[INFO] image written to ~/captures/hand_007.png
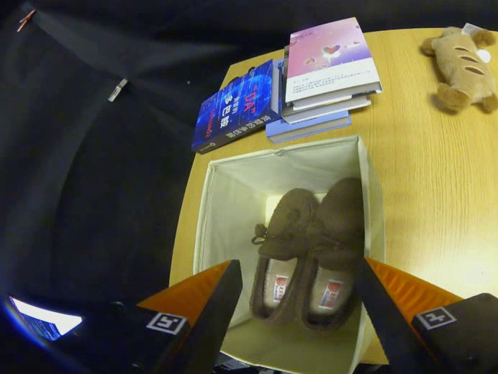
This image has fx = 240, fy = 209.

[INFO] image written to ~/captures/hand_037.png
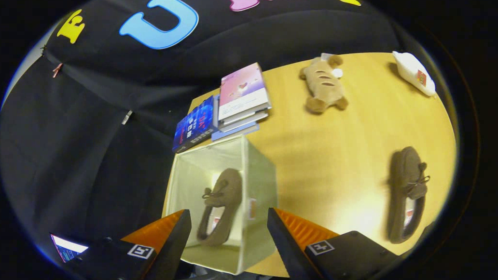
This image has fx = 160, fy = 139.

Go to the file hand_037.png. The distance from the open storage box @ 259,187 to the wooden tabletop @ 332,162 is twenty centimetres.
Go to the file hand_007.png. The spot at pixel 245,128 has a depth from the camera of forty-nine centimetres.
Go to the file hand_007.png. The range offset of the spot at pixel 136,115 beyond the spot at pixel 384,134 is fifty-four centimetres.
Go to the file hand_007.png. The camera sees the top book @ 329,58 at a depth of thirty-four centimetres.
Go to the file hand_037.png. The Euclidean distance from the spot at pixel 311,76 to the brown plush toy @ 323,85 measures seven centimetres.
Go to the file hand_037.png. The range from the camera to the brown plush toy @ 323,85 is thirty-eight centimetres.
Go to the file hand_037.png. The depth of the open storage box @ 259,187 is twenty-seven centimetres.
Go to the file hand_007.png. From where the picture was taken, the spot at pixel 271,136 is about forty-five centimetres away.
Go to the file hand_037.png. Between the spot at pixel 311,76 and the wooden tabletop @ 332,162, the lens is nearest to the wooden tabletop @ 332,162.
